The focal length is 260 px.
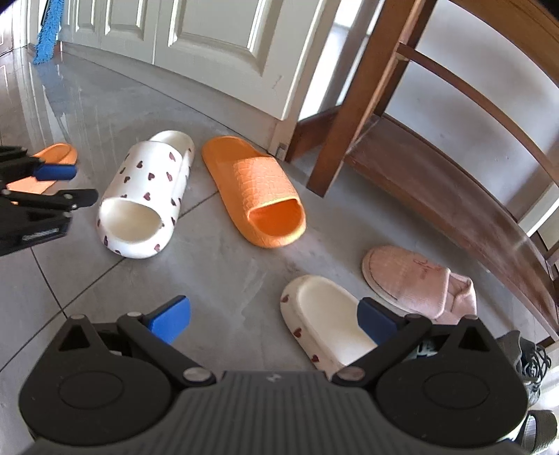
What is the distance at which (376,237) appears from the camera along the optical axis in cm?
42.0

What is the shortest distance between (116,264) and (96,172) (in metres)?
0.20

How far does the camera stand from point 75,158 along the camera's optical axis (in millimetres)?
350

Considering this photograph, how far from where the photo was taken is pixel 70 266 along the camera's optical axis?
25.5cm

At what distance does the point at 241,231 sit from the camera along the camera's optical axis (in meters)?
0.35

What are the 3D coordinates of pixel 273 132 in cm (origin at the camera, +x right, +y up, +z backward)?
(-0.8, 19.3, -46.4)

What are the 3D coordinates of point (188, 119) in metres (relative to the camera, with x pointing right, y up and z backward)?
(-0.194, 0.254, -0.510)

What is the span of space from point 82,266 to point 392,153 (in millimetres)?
525

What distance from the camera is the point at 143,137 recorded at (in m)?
0.44

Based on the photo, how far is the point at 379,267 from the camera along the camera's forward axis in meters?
0.35

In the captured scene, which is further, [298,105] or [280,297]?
[298,105]

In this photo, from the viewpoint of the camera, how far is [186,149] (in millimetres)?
394

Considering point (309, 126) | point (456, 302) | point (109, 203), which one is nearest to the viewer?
point (109, 203)

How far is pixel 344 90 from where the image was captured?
514 mm

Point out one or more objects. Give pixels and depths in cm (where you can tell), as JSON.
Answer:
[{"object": "blue mop", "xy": [48, 31]}, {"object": "dark sneaker", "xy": [527, 356]}, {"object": "pink fabric slipper", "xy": [412, 280], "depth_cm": 32.7}]

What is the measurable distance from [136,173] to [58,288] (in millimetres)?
179

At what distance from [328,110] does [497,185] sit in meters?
0.54

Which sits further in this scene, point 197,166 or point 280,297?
point 197,166
